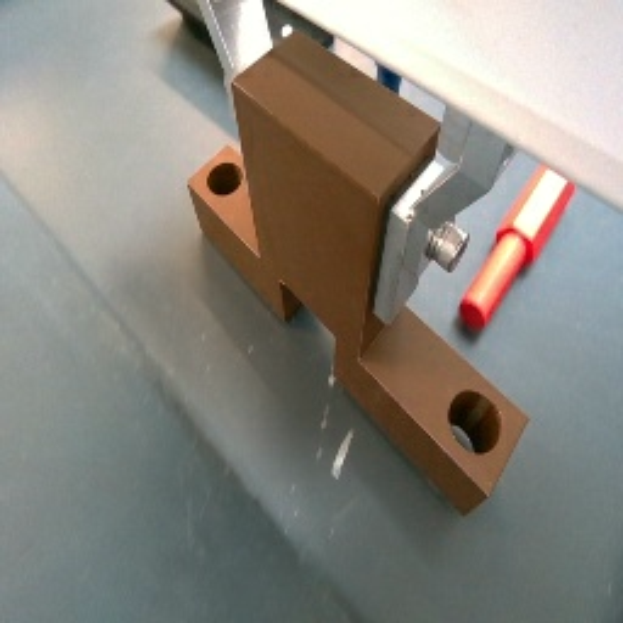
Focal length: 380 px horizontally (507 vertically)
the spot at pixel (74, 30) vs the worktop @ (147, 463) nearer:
The worktop @ (147, 463)
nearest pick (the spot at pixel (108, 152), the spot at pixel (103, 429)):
The spot at pixel (103, 429)
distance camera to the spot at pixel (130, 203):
240 mm
